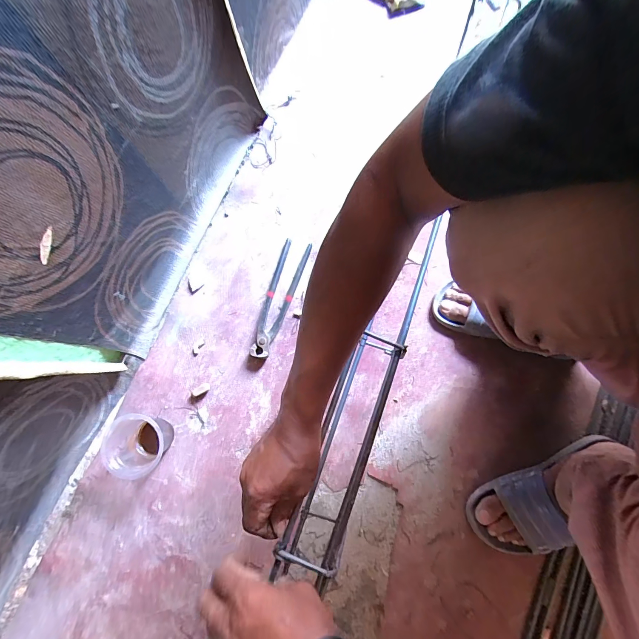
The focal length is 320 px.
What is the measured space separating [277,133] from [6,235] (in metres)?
0.51

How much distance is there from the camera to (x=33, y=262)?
1.169ft

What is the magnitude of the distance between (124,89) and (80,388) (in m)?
0.42

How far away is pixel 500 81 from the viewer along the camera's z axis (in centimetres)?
16.8

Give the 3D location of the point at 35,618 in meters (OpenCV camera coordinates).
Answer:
(-0.450, 0.473, 0.509)

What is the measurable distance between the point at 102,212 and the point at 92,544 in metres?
0.52

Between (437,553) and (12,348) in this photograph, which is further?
(437,553)

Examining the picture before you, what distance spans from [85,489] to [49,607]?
18.3 centimetres

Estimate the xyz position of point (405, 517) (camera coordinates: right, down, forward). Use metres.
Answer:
(0.138, 0.318, 0.516)

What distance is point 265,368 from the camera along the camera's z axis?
0.56m

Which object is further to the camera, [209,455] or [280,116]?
[280,116]

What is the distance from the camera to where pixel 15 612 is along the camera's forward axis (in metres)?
0.51

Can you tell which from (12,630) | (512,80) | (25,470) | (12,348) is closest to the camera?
(512,80)

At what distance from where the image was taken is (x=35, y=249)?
353mm

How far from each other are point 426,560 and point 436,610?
2.64 inches

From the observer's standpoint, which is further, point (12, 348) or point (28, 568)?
point (28, 568)

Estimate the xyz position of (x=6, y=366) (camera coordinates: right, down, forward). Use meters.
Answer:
(-0.342, 0.052, 0.351)

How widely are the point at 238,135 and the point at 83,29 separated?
333 millimetres

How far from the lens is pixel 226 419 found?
54.9 cm

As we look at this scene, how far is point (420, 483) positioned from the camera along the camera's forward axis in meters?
0.52

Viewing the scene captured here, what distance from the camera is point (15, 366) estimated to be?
361 millimetres

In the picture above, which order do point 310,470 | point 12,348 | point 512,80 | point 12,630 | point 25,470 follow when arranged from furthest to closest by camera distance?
point 12,630 → point 25,470 → point 12,348 → point 310,470 → point 512,80

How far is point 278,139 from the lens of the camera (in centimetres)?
66.0
